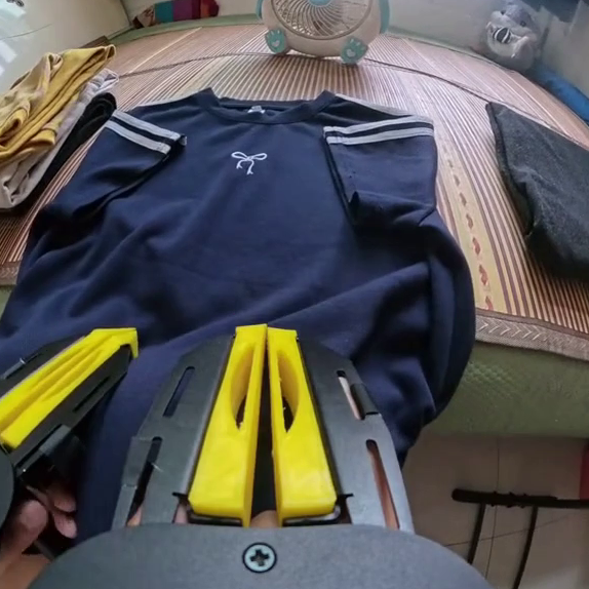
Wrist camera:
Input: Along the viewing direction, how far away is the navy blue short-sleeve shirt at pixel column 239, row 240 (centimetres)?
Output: 28.7 cm
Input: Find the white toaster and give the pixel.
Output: no white toaster in this image
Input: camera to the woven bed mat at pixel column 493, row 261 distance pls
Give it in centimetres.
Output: 28.3 cm
